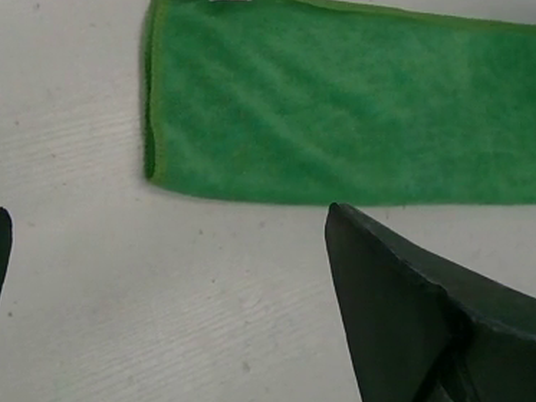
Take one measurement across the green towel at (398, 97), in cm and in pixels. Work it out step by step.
Physical span ≈ 14.5 cm
Edges: (396, 8), (402, 202)
Span in the image = √((402 − 396)² + (202 − 8)²) = 194 px
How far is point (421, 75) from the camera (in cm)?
42.0
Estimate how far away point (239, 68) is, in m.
0.369
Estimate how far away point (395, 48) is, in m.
0.417
